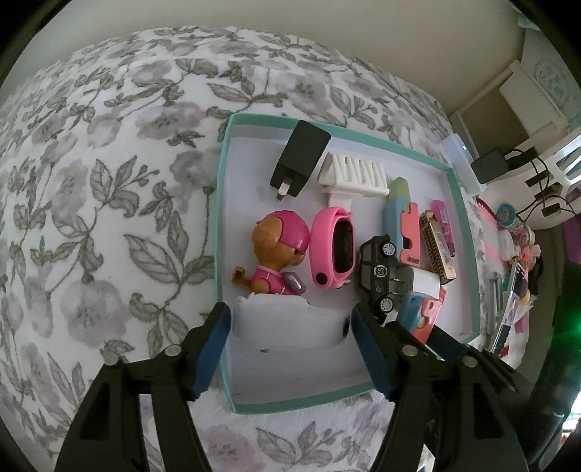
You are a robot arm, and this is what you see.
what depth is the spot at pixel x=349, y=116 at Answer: 9.3 inches.
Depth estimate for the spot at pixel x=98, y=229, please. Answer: 5.4 inches.
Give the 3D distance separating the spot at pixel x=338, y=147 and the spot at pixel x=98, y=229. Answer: 9.5 inches.
